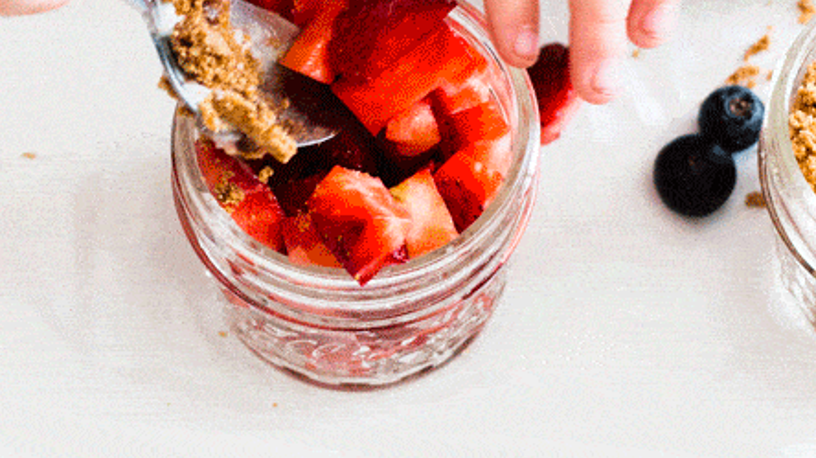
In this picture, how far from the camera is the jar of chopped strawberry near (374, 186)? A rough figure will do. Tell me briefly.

43 cm, roughly.

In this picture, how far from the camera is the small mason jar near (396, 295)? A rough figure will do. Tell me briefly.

43 cm, roughly.

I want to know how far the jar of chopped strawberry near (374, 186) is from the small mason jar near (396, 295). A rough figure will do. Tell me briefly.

Straight line: 2 cm.

